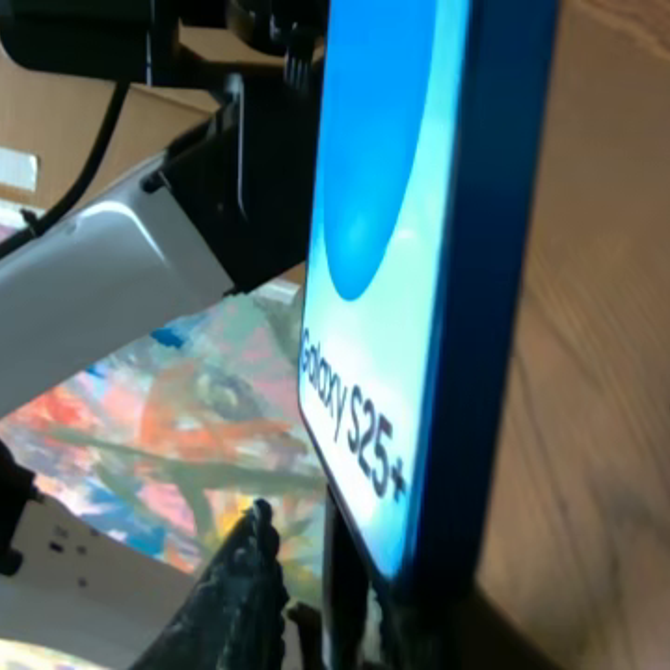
Question: To get the tool pointing straight at the phone, which way do I go and by how much in cm? Answer in JSON. Count right and down as positive.
Answer: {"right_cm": 1.2, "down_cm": -5.6}

